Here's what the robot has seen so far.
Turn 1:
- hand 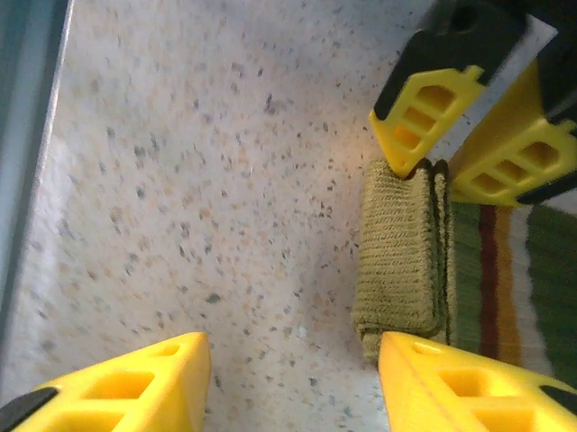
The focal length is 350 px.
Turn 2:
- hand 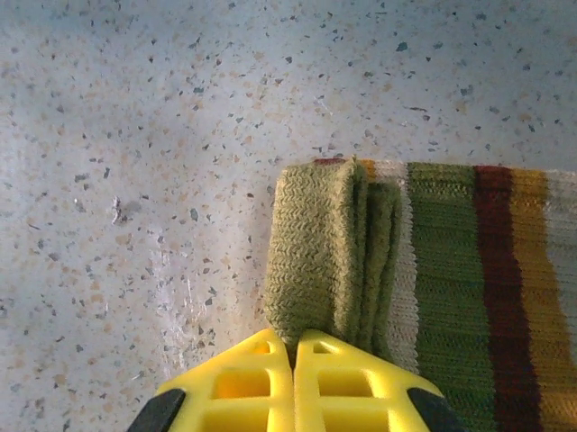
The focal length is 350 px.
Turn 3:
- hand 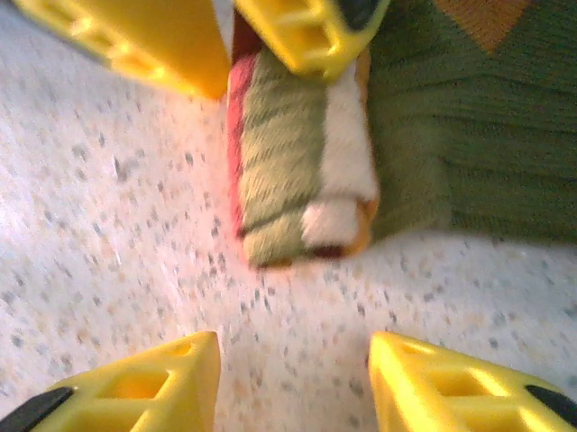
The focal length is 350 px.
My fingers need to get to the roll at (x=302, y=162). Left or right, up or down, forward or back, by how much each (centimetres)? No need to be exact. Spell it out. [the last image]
Zero centimetres to the right, five centimetres up, one centimetre forward
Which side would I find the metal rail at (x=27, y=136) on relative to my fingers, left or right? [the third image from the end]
Left
